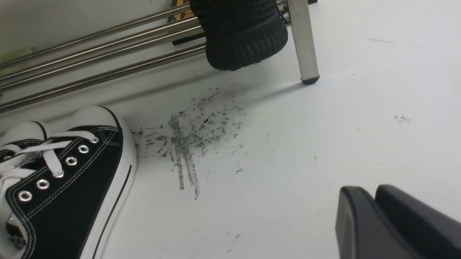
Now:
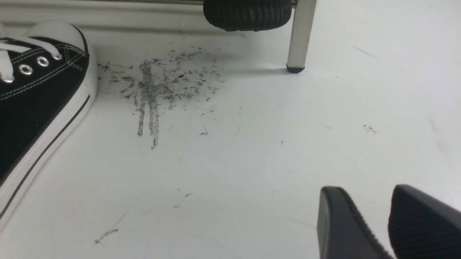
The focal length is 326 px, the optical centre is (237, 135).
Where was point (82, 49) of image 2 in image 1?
[114, 125]
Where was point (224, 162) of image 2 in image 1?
[264, 194]
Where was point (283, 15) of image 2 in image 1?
[279, 39]
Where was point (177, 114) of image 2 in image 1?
[211, 159]
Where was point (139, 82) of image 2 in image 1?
[171, 138]
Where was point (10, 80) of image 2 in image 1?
[61, 175]
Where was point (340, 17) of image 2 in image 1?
[344, 12]
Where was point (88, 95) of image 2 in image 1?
[130, 165]
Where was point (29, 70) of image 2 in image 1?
[74, 161]
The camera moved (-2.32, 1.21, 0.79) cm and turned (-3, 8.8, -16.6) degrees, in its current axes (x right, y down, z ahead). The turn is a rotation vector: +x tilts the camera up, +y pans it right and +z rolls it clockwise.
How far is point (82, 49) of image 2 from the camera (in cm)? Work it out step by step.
Match in image 1: (114, 125)
Lens distortion: small
With the camera's turn undone = (114, 125) rotated by (3, -8.8, 16.6) degrees = (64, 62)
Shift in x = 64 − 82 = -18 px
Pixels from centre = 64 − 237 = -173 px
Depth = (focal length × move right − pixels from centre × move ahead) / shift = (326 × (-2.32) − (-173) × 0.79) / (-18) = (-756.32 − (-136.67)) / (-18) = -619.65 / (-18) = 34.4 cm
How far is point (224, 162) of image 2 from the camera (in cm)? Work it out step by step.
Match in image 1: (264, 194)
Lens distortion: small
With the camera's turn undone = (264, 194) rotated by (3, -8.8, 16.6) degrees = (199, 175)
Shift in x = 199 − 224 = -25 px
Pixels from centre = 199 − 237 = -38 px
Depth = (focal length × move right − pixels from centre × move ahead) / shift = (326 × (-2.32) − (-38) × 0.79) / (-25) = (-756.32 − (-30.02)) / (-25) = -726.3 / (-25) = 29.1 cm
